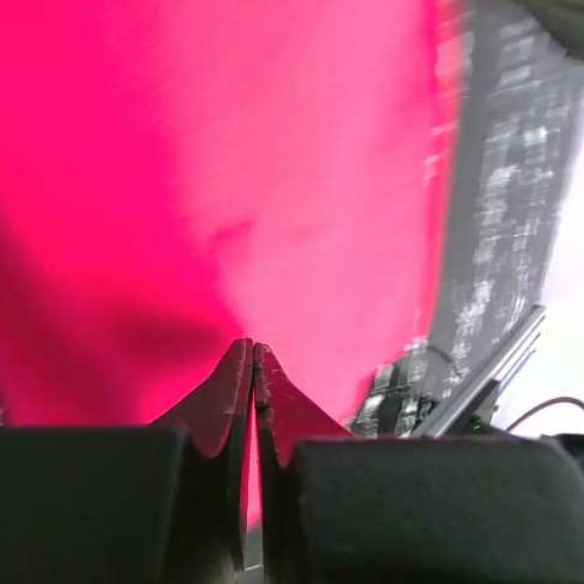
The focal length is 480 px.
Q: How big is the sideways gap from the hand to the red cloth at pixel 169,179, and which way?
a: left: 2.4 cm
b: right: 2.4 cm
A: a
Q: What distance along the pointing axis separates the jaws from the red cloth at pixel 169,179?
a: 3.2 cm
b: 6.8 cm
A: a
